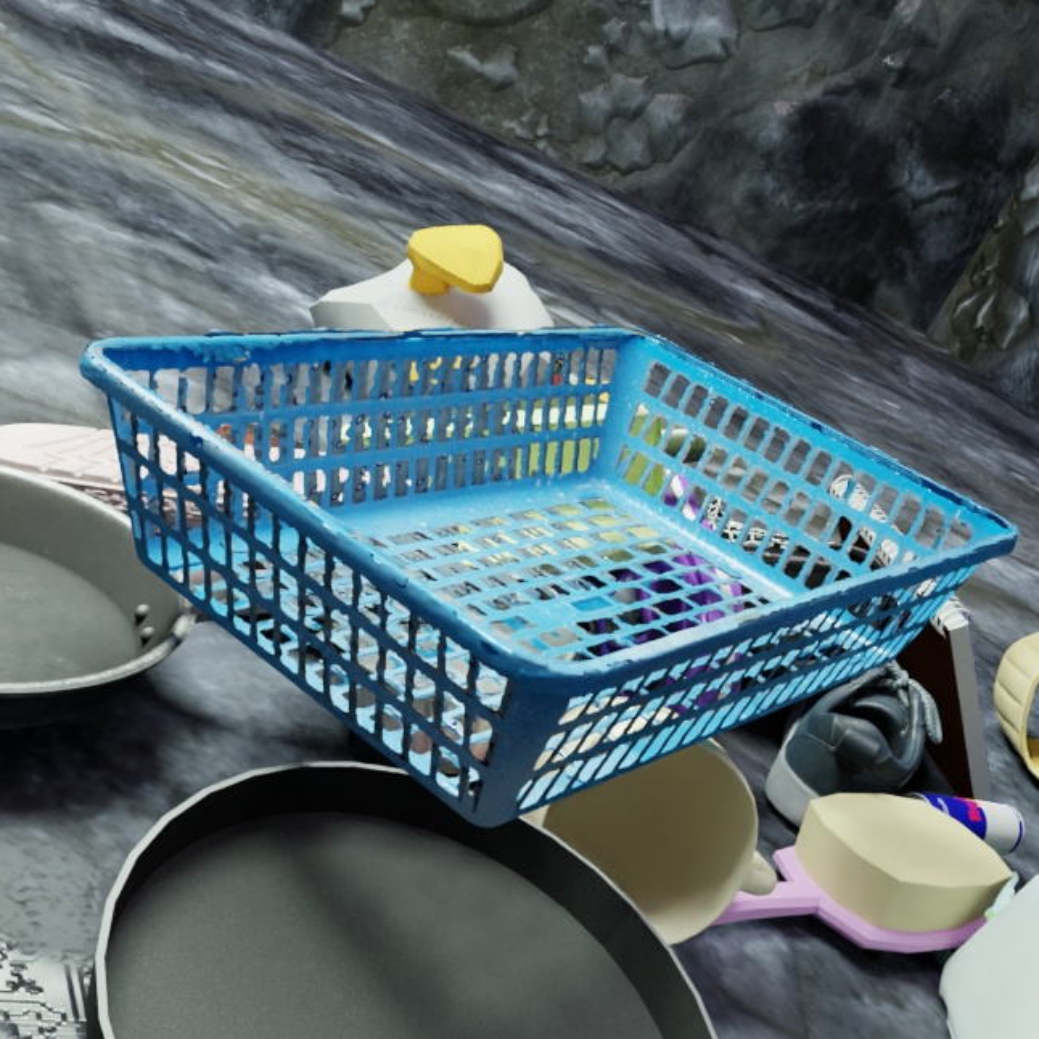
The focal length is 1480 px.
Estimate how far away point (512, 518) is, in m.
0.80
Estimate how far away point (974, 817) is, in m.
0.89
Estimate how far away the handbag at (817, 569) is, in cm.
95.9
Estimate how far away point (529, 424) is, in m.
0.88
